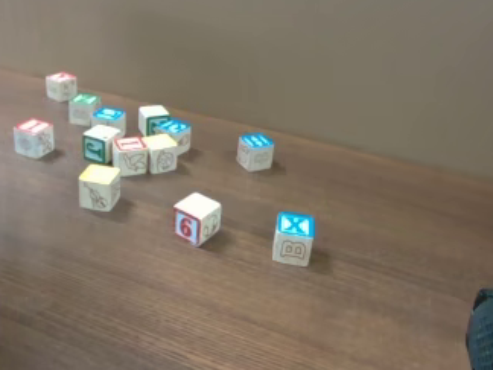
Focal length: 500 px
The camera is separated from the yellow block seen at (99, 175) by 447 millimetres.
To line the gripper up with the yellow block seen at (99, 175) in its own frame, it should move 121 millimetres left and 151 millimetres down.
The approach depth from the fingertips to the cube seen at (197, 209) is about 277 millimetres.
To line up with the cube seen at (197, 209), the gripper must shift left.
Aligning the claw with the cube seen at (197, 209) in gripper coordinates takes 30 millimetres left and 160 millimetres down.
